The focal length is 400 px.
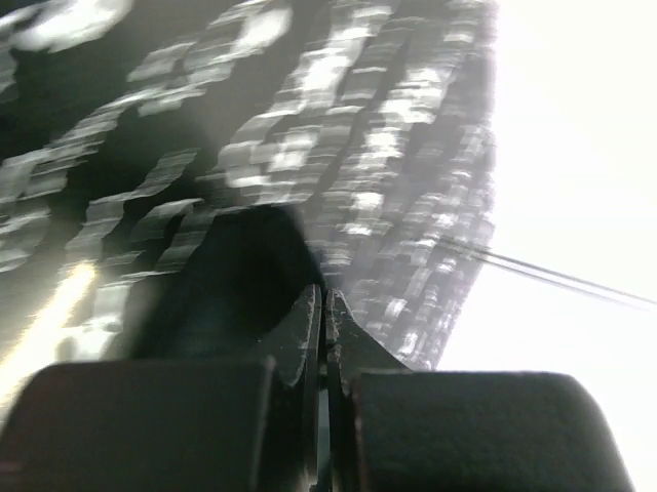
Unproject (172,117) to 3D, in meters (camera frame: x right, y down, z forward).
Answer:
(-0.073, -0.061, 0.184)

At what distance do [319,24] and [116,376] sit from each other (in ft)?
0.845

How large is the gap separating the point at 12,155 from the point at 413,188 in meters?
0.366

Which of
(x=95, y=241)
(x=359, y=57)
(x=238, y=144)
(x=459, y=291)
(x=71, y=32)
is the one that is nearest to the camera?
(x=71, y=32)

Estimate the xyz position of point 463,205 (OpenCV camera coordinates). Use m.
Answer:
(0.210, -0.070, 0.630)

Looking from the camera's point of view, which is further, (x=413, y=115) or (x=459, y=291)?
(x=459, y=291)

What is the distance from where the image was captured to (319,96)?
266 millimetres

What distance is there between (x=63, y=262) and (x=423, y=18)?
0.342 m

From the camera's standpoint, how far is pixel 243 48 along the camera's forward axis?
0.670 ft

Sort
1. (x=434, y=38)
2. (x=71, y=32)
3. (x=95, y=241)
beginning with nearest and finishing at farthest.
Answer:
(x=71, y=32), (x=95, y=241), (x=434, y=38)

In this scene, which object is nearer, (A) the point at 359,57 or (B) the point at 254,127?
(B) the point at 254,127

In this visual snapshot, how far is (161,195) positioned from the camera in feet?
0.624

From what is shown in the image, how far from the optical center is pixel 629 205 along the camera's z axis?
62.7 centimetres

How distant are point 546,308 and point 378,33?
0.780m

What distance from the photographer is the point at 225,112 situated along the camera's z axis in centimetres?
20.7

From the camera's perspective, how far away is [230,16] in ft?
0.633

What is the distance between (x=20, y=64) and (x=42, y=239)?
62mm

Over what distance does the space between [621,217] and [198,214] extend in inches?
28.02

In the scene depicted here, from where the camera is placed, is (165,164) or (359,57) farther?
(359,57)

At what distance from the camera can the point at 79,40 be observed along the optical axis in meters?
0.145

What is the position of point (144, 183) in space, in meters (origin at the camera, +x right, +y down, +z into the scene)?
(-0.085, -0.030, 0.182)

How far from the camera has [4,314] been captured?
0.493 ft

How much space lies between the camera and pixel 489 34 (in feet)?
1.637
